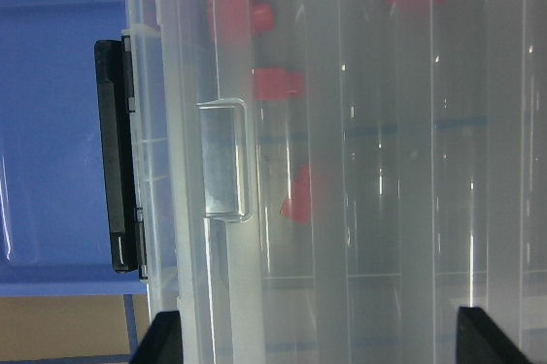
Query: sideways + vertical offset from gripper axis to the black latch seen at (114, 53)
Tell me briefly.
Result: Move the gripper 13.3 centimetres left and 11.2 centimetres up.
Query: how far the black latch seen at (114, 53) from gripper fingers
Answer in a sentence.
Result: The black latch seen at (114, 53) is located 24.5 centimetres from the end effector's fingertips.
